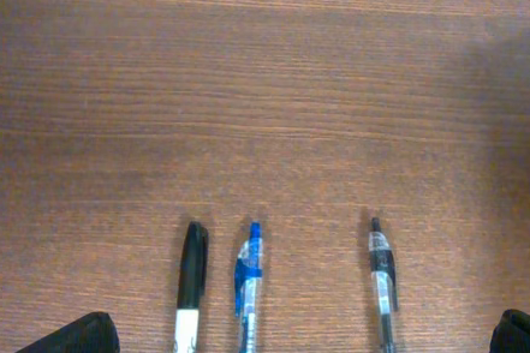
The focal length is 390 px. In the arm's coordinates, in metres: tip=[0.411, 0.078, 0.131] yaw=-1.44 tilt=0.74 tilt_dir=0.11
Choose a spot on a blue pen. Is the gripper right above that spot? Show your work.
Blue pen: pixel (246, 264)
Spot straight below the gripper: (305, 319)
Error right in the picture ≈ -0.034 m
Error up in the picture ≈ 0.031 m
Picture right, in the arm's axes = (cos(yaw), sin(yaw)) = (cos(-1.44), sin(-1.44)) = (0.130, -0.991)
Picture up, in the arm's axes = (-sin(yaw), cos(yaw)) = (0.991, 0.130)
Move = error right × picture right + error up × picture up = -0.034 × (0.130, -0.991) + 0.031 × (0.991, 0.130) = (0.026, 0.038) m
Target = tip + move = (0.411, 0.078) + (0.026, 0.038) = (0.437, 0.116) m
Distance to move = √(0.026² + 0.038²) = 0.046 m
Lined up (within 0.02 m)? 0.046 ≥ 0.02, so no
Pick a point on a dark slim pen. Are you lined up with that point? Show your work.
Dark slim pen: pixel (380, 253)
Spot straight below the gripper: (305, 319)
Error right in the picture ≈ 0.044 m
Error up in the picture ≈ 0.038 m
Picture right, in the arm's axes = (cos(yaw), sin(yaw)) = (cos(-1.44), sin(-1.44)) = (0.130, -0.991)
Picture up, in the arm's axes = (-sin(yaw), cos(yaw)) = (0.991, 0.130)
Move = error right × picture right + error up × picture up = 0.044 × (0.130, -0.991) + 0.038 × (0.991, 0.130) = (0.043, -0.039) m
Target = tip + move = (0.411, 0.078) + (0.043, -0.039) = (0.454, 0.039) m
Distance to move = √(0.043² + (-0.039)²) = 0.058 m
Lined up (within 0.02 m)? 0.058 ≥ 0.02, so no
